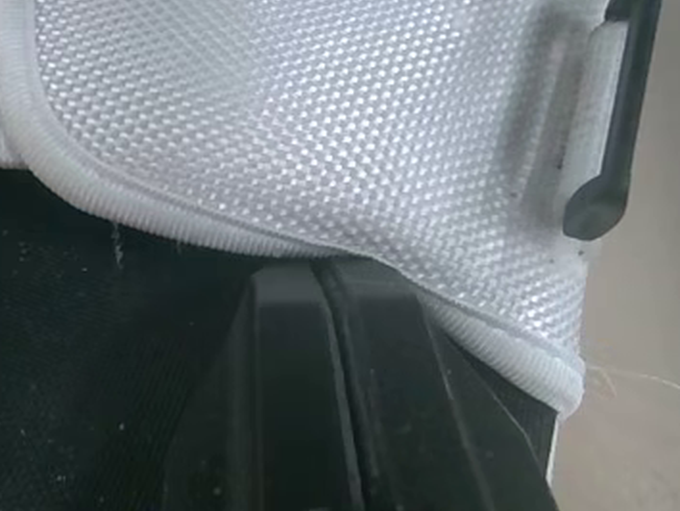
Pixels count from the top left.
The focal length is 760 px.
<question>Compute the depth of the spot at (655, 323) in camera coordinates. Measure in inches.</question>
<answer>Estimated at 5.1 inches.</answer>
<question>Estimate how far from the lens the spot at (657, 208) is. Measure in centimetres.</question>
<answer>It's 14.6 centimetres away.</answer>
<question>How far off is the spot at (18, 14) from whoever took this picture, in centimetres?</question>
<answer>Maybe 10.1 centimetres.</answer>
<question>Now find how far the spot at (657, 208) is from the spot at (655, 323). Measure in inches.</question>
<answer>It's about 1.1 inches.</answer>
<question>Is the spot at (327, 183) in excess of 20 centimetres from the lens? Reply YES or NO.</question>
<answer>NO</answer>
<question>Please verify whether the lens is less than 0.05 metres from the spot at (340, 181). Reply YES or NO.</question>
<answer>NO</answer>
